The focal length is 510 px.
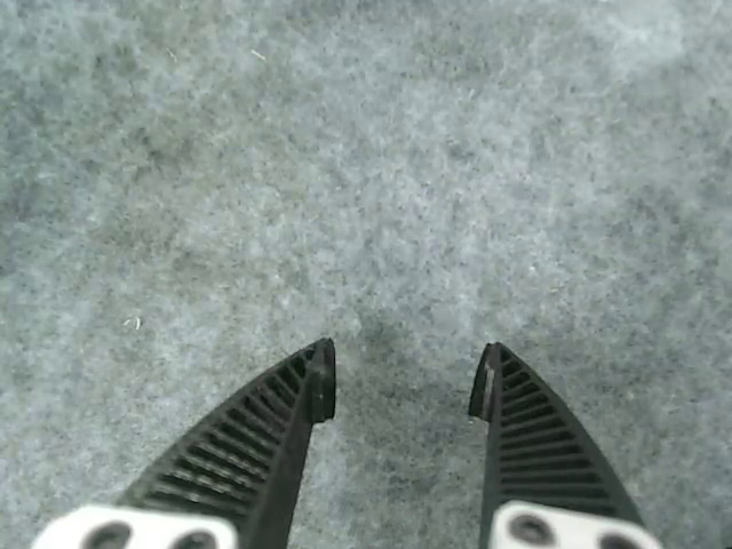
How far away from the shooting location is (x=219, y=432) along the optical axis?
9.4 centimetres

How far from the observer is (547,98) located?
142mm

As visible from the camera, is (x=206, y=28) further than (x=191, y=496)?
Yes

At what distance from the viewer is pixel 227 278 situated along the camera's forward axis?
0.453 feet

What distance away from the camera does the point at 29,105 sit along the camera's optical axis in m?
0.143

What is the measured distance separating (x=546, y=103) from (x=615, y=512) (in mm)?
107

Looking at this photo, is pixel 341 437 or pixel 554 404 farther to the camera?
pixel 341 437

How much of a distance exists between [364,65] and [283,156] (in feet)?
0.112

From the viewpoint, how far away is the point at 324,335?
0.137 m

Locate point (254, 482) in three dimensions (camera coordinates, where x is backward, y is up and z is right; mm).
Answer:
(-86, -34, -20)

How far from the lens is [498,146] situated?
141 millimetres

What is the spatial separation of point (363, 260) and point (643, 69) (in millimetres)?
94

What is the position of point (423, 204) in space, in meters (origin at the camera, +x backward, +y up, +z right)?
(-0.140, 0.019, 0.012)

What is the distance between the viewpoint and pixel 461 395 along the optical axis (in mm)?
135

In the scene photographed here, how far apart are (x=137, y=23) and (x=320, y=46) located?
0.052 meters

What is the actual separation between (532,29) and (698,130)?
5.4 centimetres

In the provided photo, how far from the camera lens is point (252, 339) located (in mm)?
137

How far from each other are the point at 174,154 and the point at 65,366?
0.207 feet

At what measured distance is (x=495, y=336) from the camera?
137 mm

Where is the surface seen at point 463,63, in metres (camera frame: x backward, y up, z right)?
(-0.144, 0.059, 0.024)

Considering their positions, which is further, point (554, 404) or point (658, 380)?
point (658, 380)
